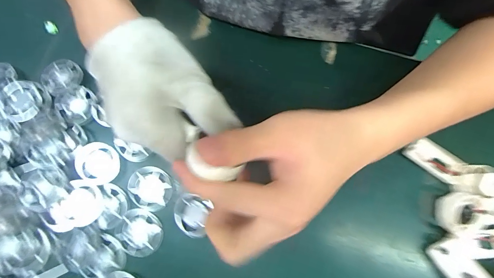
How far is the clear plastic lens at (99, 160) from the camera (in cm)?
27.1
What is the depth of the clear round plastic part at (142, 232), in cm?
25.7
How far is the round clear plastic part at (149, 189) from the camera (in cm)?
26.9
